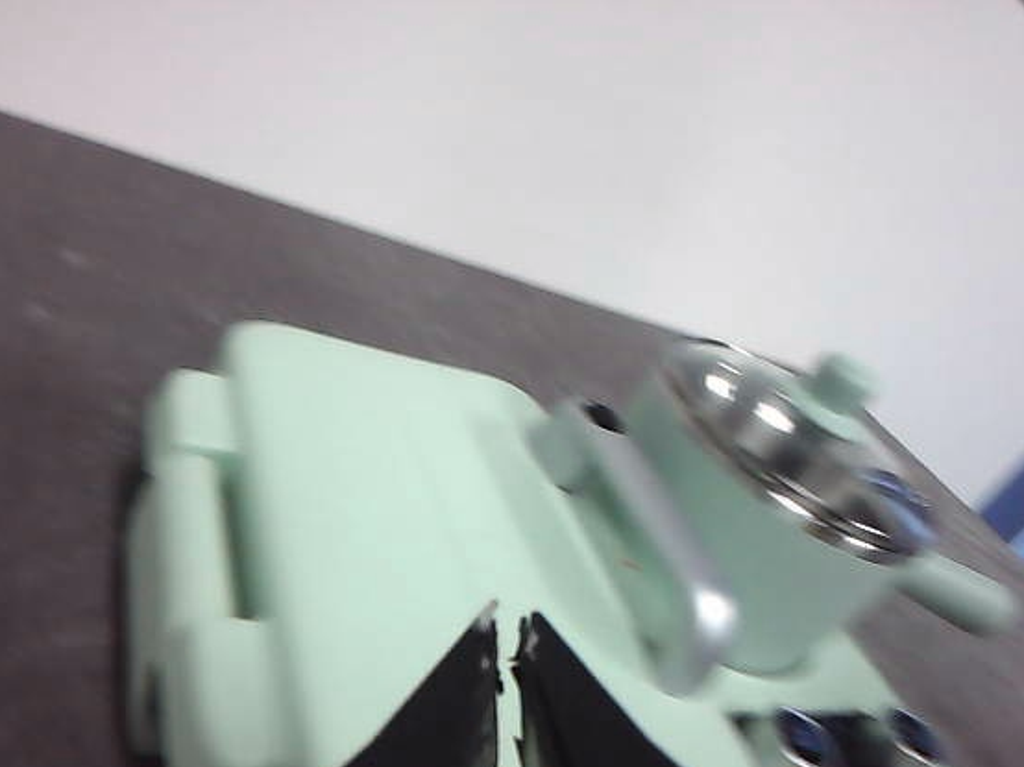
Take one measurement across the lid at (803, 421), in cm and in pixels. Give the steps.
True size ≈ 14.2 cm
Endpoints: (709, 340), (933, 533)
Size in pixels = sqrt((933 - 709)^2 + (533 - 340)^2) = 296 px
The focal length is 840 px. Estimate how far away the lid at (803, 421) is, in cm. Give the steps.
Depth = focal length * true size / size in pixels = 840 * 14.2 / 296 = 40.3 cm
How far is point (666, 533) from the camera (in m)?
0.314
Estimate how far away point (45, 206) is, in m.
0.525
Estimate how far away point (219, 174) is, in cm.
68.3
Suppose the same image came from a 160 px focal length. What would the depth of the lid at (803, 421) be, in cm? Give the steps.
Depth = focal length * true size / size in pixels = 160 * 14.2 / 296 = 7.7 cm
